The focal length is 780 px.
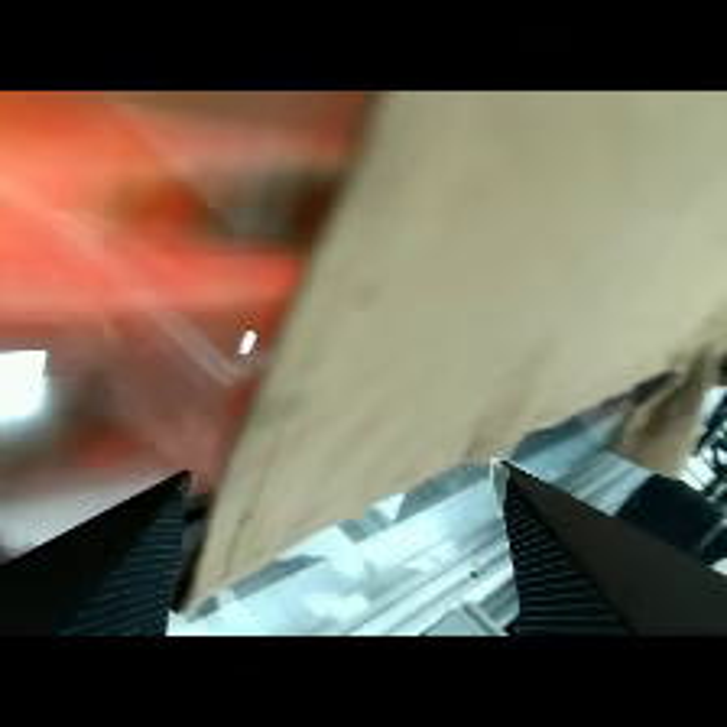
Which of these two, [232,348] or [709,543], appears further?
[709,543]

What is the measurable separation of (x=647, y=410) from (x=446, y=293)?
36.5 cm

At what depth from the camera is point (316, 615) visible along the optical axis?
34.7 centimetres

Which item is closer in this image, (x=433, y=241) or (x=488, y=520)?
(x=433, y=241)

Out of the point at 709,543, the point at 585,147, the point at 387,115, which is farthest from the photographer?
the point at 709,543

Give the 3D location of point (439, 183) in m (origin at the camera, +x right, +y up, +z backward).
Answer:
(0.027, 0.052, -0.209)

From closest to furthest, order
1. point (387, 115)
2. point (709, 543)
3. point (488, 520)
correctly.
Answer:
point (387, 115)
point (488, 520)
point (709, 543)

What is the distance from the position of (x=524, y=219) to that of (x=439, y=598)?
11.38 inches

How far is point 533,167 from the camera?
23.5 centimetres

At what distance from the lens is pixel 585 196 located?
270mm

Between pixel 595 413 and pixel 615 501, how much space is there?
235mm

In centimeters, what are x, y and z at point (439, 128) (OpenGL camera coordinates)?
(2.5, 6.2, -19.3)

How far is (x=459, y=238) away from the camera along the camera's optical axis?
0.23 meters

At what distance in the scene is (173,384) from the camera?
20.7 centimetres

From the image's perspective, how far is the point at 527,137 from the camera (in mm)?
222

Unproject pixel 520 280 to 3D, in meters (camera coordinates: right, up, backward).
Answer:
(0.065, 0.034, -0.278)

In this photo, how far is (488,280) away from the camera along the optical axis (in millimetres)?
263

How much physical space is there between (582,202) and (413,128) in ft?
0.35

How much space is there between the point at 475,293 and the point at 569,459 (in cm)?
28.0

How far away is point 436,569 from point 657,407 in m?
0.23

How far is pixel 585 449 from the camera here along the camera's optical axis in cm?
52.0

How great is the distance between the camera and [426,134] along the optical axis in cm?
19.2

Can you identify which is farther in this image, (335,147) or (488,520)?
(488,520)
